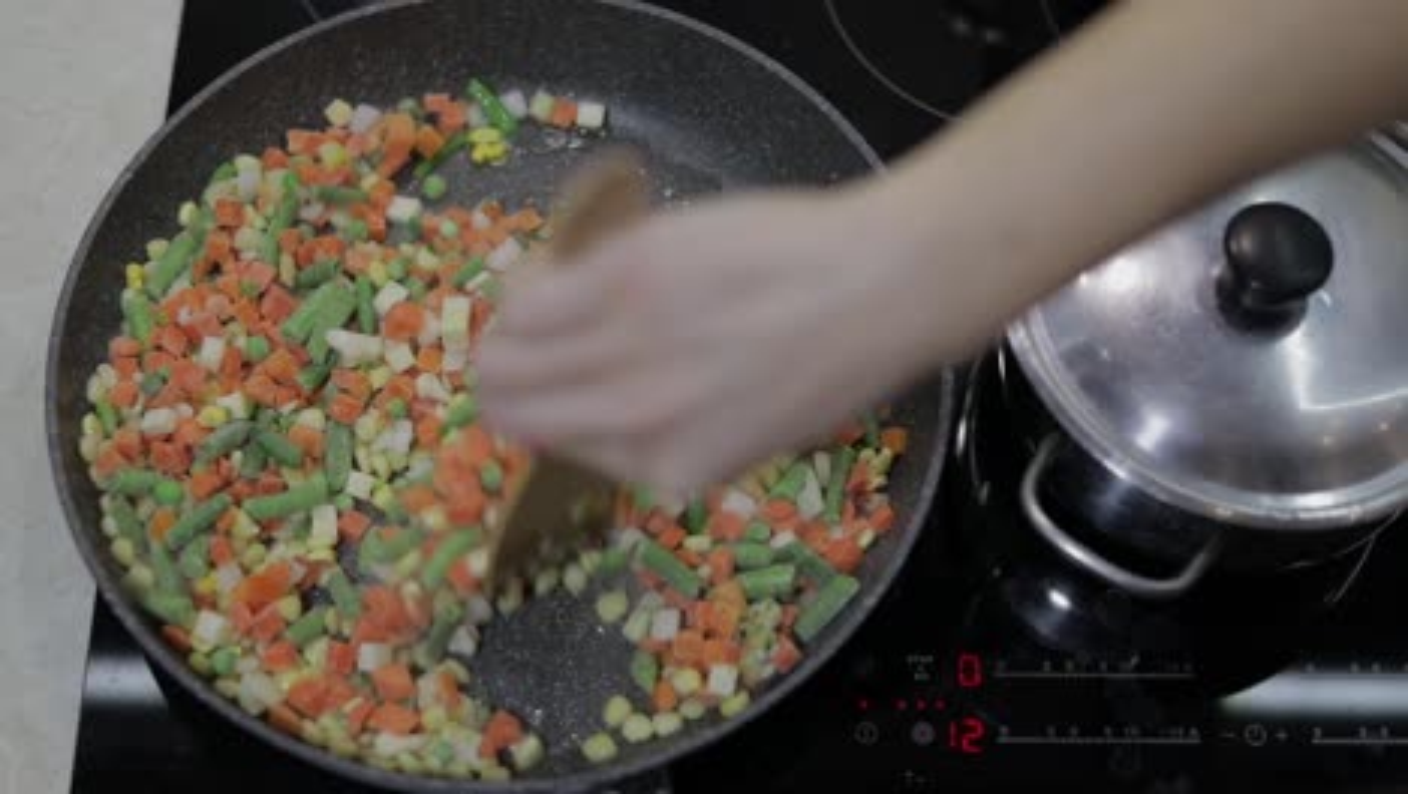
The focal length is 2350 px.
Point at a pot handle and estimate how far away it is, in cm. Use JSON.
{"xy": [1096, 557], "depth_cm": 77.2}
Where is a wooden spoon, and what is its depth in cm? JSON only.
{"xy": [552, 476], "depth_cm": 69.5}
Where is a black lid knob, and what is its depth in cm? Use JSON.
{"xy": [1274, 266], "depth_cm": 72.2}
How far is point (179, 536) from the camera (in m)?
0.819
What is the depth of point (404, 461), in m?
0.847
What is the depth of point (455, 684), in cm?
80.5
